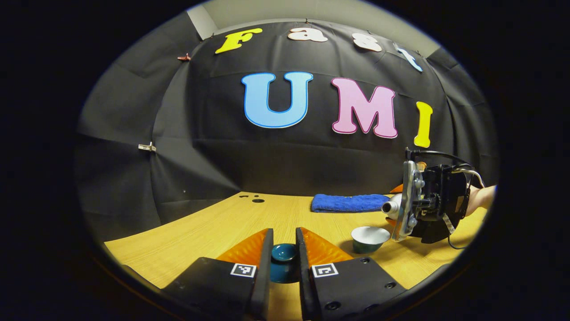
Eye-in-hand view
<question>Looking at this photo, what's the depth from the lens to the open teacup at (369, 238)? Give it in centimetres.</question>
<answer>Its depth is about 20.6 centimeters.</answer>
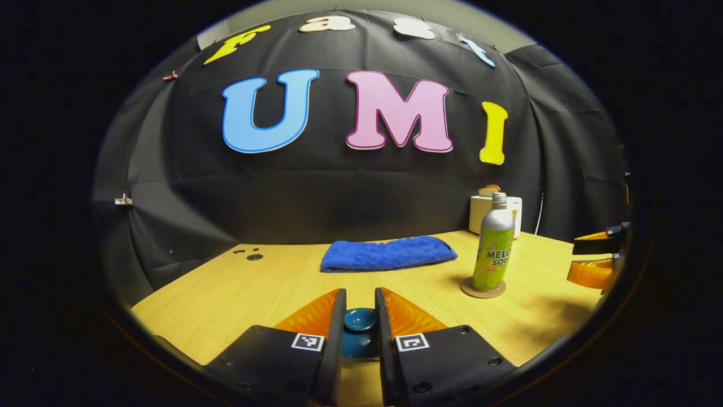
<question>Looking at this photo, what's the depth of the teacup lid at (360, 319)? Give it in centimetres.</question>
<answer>Its depth is about 10.4 centimeters.</answer>
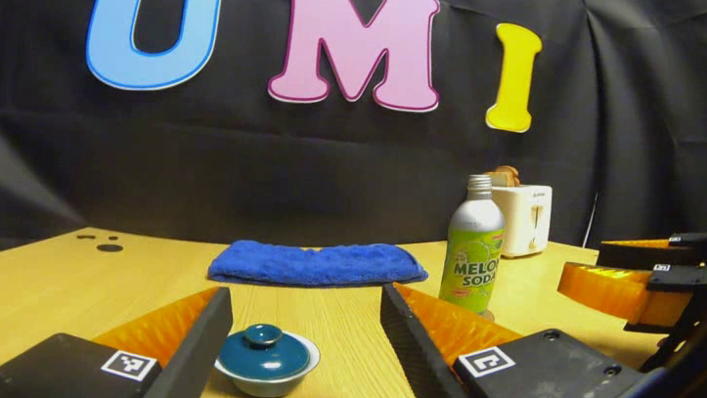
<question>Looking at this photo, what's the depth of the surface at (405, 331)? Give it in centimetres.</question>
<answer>Its depth is about 11.5 centimeters.</answer>
